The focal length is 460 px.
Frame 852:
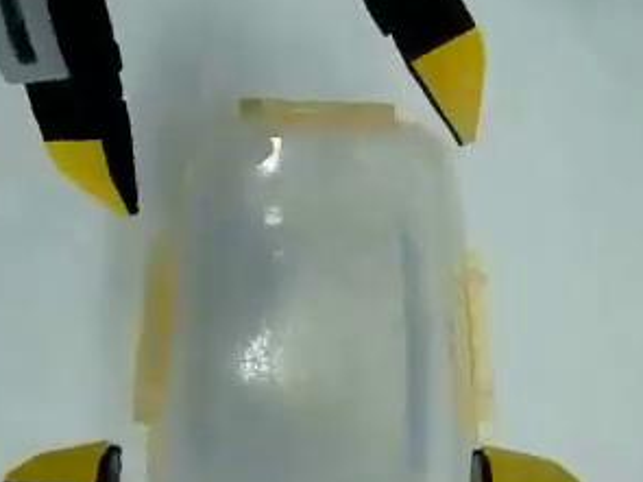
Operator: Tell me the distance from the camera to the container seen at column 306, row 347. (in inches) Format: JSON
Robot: {"value_in": 8.4}
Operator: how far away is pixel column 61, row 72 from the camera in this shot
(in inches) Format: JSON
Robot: {"value_in": 4.1}
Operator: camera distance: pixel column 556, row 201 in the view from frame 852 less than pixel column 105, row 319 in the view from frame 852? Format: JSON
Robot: {"value": false}
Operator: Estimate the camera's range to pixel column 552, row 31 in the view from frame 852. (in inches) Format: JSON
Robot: {"value_in": 12.4}
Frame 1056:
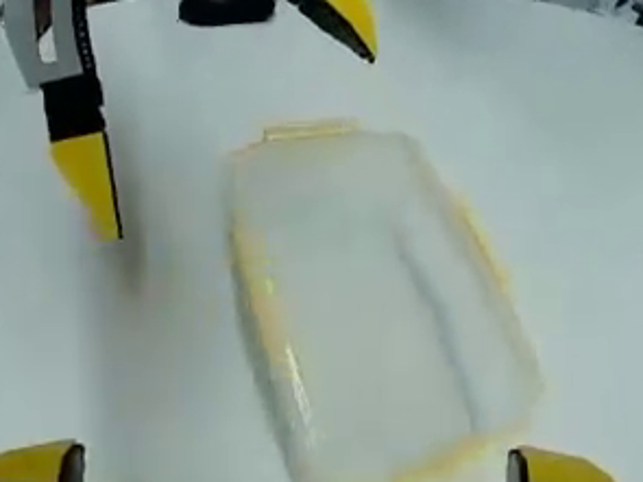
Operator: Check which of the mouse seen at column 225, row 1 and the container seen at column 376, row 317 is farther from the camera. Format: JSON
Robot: {"value": "mouse"}
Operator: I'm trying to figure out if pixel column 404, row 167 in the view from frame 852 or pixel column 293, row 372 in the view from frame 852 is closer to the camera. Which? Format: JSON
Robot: {"value": "pixel column 293, row 372 in the view from frame 852"}
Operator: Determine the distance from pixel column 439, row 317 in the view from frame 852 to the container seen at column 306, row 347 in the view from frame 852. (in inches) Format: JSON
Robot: {"value_in": 2.7}
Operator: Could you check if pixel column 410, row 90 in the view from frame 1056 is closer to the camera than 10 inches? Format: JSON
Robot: {"value": false}
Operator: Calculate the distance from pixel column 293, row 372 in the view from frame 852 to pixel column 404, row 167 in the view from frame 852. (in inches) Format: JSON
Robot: {"value_in": 5.0}
